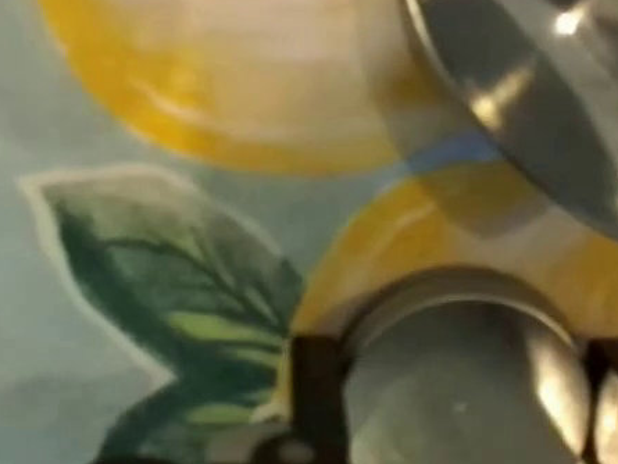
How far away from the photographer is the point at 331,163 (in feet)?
0.526

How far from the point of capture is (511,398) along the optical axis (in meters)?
0.161

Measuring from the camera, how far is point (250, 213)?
16.2 centimetres

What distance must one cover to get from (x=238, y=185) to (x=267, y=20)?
0.084 ft

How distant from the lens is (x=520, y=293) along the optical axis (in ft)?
0.526

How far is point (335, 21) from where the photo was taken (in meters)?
0.154

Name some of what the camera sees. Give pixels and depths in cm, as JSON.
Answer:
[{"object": "lid", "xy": [461, 421], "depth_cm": 16.2}]

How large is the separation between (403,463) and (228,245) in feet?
0.148

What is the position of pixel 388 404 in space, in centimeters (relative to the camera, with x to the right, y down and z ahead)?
(1.2, 2.7, 16.0)

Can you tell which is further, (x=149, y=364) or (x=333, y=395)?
(x=149, y=364)

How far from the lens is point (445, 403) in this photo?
16.1 cm

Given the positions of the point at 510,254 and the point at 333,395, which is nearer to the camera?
the point at 333,395

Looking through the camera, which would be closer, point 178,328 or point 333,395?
point 333,395

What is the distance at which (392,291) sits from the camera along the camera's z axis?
0.166 m

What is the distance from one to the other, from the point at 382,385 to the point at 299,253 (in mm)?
25

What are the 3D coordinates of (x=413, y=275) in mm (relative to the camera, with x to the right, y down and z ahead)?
(17, 7, 166)

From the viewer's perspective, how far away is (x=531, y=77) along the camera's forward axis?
0.138 meters
